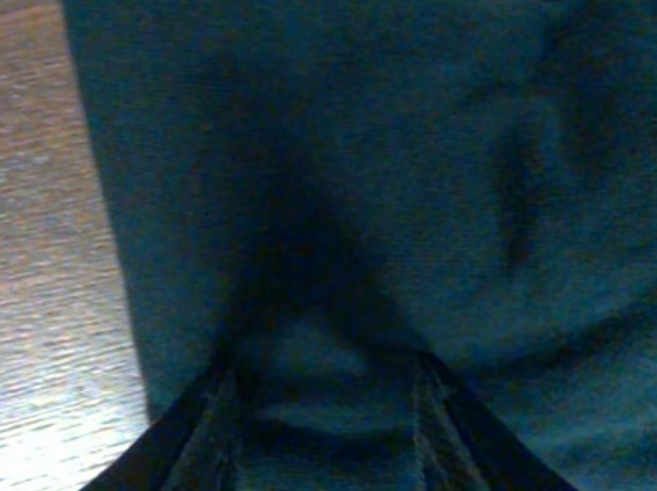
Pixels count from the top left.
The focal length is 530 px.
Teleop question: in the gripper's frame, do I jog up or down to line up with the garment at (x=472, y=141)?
Up.

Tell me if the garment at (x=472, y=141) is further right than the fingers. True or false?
true

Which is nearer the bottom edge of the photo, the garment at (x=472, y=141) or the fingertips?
The fingertips.

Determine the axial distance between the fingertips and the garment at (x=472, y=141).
1.2 inches forward.

